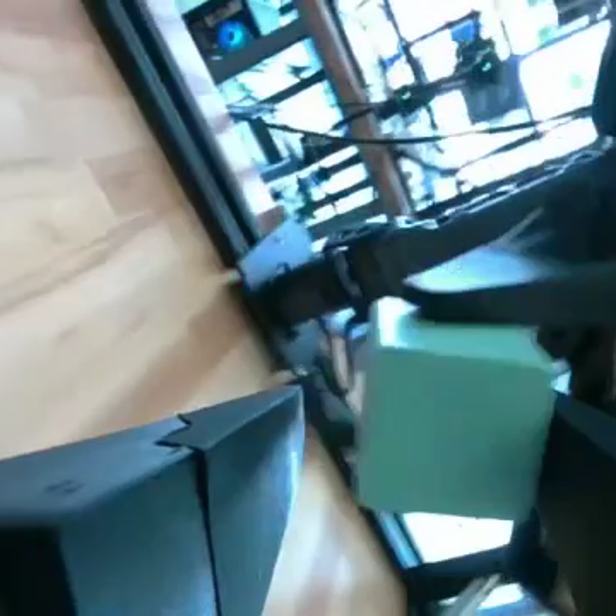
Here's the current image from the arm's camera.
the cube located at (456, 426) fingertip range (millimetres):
17
